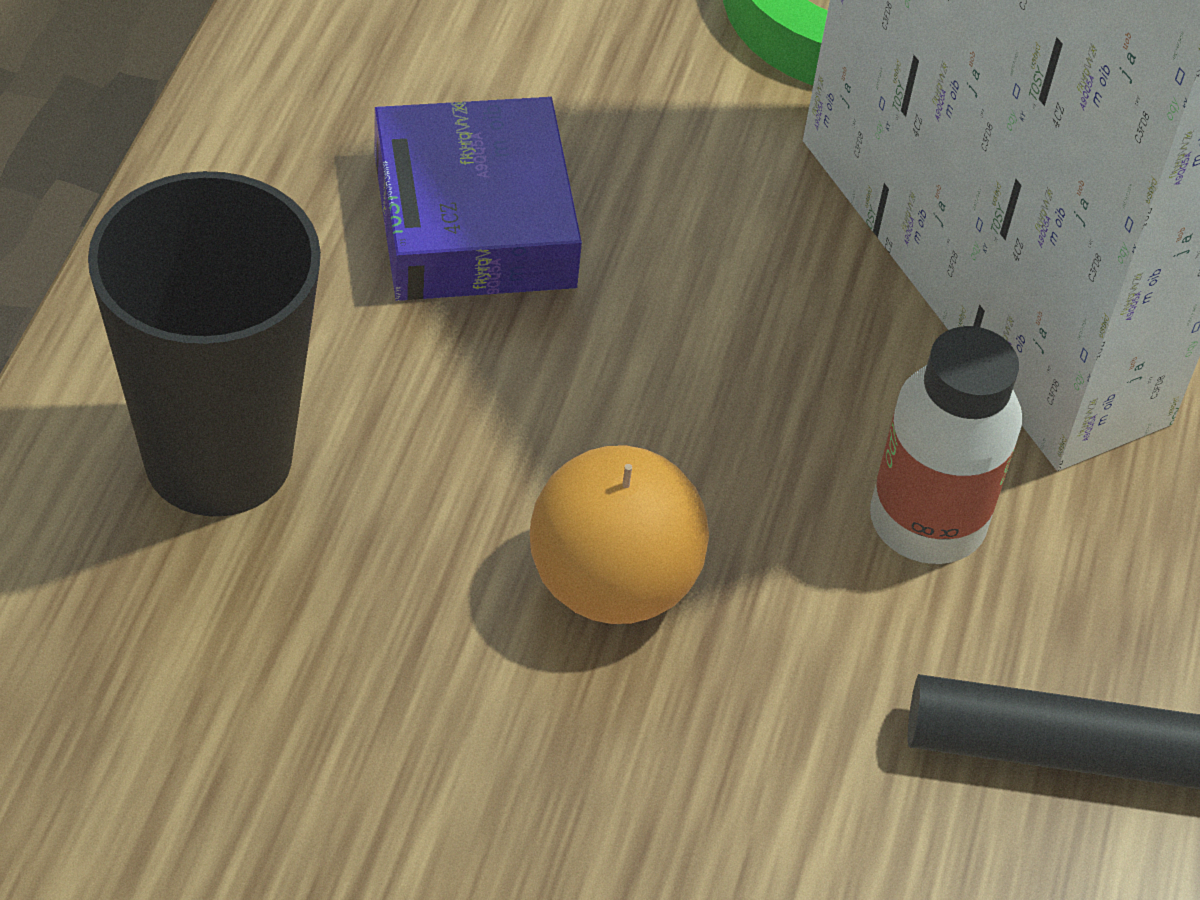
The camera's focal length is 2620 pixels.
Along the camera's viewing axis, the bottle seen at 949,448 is 885 mm out.
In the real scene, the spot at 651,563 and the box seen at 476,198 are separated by 189 mm, point to point.
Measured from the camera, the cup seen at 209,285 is 910 mm away.
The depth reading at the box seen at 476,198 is 989 mm.
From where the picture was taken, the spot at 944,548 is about 927 mm away.
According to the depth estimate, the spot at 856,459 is 961 mm from the camera.
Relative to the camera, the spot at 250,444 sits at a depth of 890 mm.
